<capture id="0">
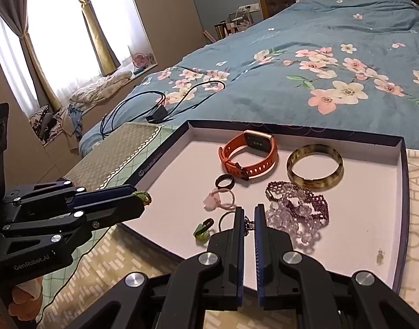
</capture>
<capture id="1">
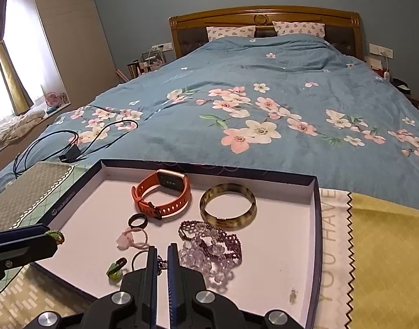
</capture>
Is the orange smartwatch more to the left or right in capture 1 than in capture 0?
left
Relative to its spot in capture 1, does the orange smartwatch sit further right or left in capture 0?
right
